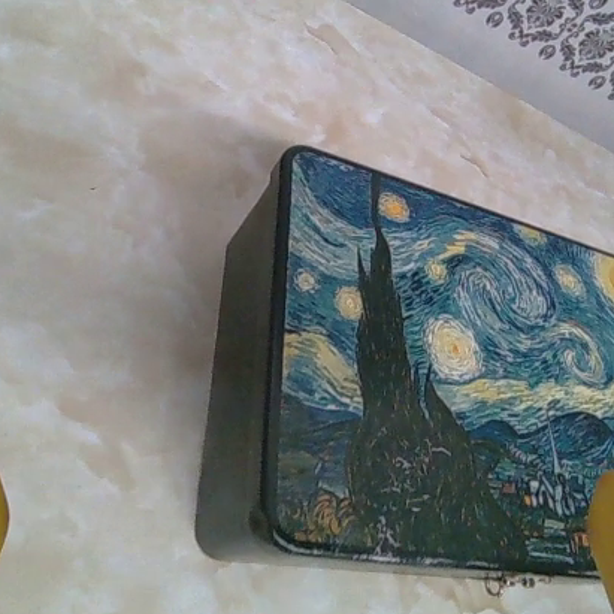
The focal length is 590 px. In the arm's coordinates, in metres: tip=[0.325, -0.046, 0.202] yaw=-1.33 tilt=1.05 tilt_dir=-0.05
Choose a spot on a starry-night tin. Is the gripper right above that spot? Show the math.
Starry-night tin: pixel (438, 368)
Going straight down, the gripper lands at: (91, 573)
Gap right in the image ≈ 0.117 m
Gap up in the image ≈ 0.079 m
Image right, in the arm's axes = (cos(yaw), sin(yaw)) = (cos(-1.33), sin(-1.33)) = (0.238, -0.971)
Image up, in the arm's axes = (-sin(yaw), cos(yaw)) = (0.971, 0.238)
Move = gap right * image right + gap up * image up = 0.117 * (0.238, -0.971) + 0.079 * (0.971, 0.238) = (0.105, -0.095) m
Target = tip + move = (0.325, -0.046) + (0.105, -0.095) = (0.430, -0.141) m
Distance to move = sqrt(0.105^2 + (-0.095)^2) = 0.142 m
Lined up (within 0.02 m)? 0.142 >= 0.02, so no
